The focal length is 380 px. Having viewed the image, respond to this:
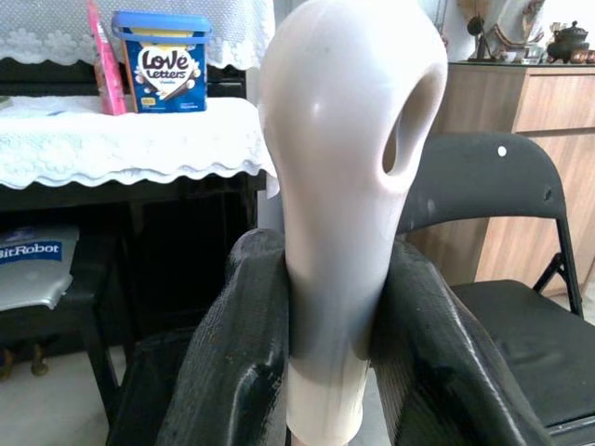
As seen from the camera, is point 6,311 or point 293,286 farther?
point 6,311

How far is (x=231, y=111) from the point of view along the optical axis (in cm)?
77.8

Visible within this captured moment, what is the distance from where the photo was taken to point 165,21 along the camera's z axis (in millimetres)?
677

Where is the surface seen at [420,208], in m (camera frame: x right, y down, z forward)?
(0.225, -0.023, 0.716)

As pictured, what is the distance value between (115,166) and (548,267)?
0.930m

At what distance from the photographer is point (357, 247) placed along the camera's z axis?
0.065 meters

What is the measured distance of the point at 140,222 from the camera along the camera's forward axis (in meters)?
0.888

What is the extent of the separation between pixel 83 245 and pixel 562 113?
1267 millimetres

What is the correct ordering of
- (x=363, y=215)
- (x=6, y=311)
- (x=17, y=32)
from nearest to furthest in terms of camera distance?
(x=363, y=215), (x=6, y=311), (x=17, y=32)

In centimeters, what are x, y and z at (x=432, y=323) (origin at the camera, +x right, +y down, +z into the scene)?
(2.1, 1.7, 6.1)

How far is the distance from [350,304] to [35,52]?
1004mm

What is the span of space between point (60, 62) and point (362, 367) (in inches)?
38.86

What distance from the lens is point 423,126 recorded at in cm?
6.4

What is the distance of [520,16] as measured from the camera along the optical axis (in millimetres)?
1254

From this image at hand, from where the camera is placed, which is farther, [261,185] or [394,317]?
[261,185]

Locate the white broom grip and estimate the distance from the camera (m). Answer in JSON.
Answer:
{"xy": [344, 177], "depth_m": 0.059}

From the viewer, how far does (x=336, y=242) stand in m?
0.064

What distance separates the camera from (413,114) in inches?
2.48
